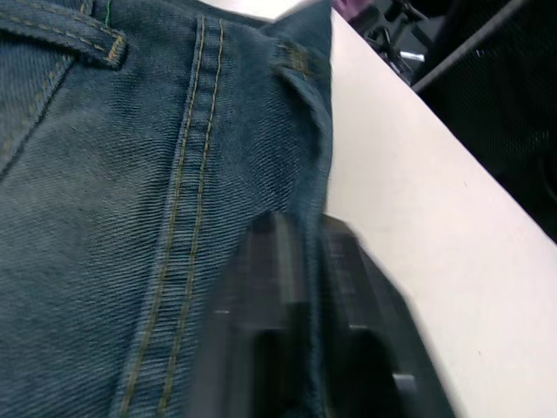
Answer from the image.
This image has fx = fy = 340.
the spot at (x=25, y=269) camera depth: 0.08 metres
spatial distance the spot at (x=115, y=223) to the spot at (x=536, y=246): 0.16 metres
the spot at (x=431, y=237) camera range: 0.13 metres
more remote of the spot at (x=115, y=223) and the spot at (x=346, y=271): the spot at (x=115, y=223)
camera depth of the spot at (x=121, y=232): 0.09 metres
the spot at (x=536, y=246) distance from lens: 0.15 metres
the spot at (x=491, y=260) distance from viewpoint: 0.13 metres
